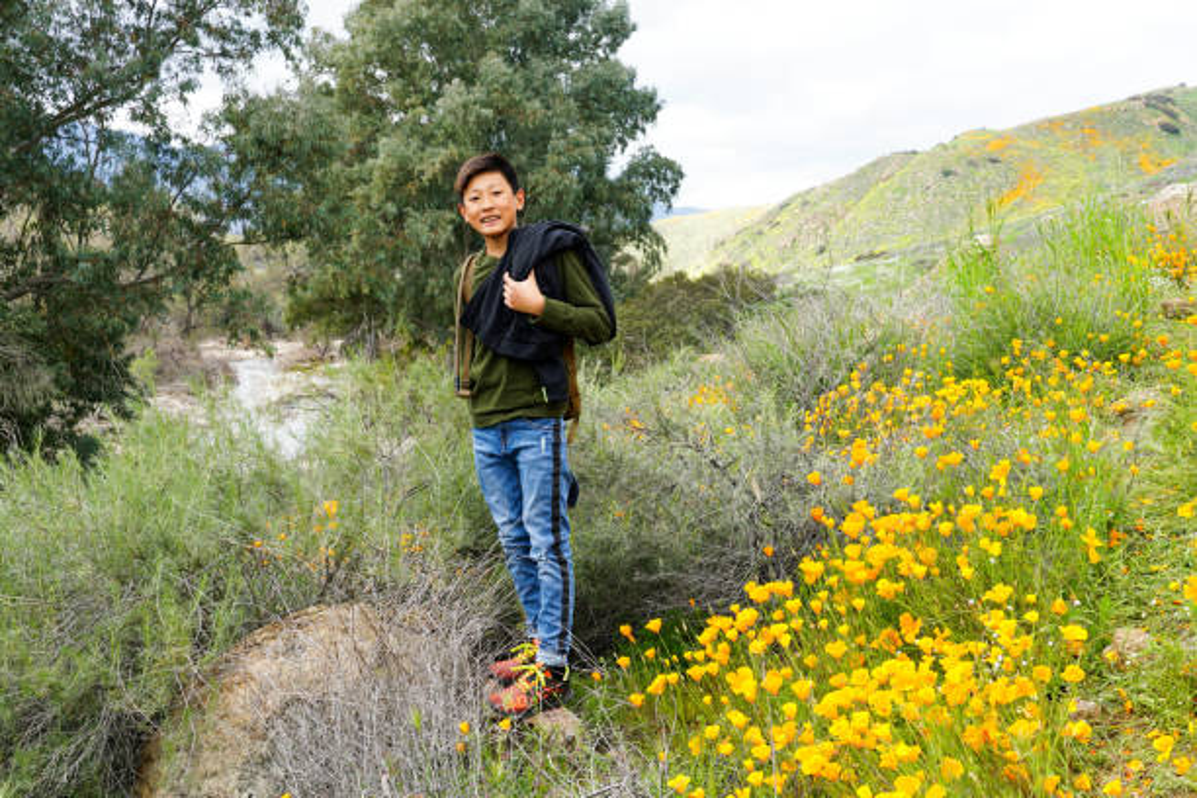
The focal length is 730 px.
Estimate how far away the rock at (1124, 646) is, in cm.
209.8
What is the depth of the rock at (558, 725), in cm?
242.9
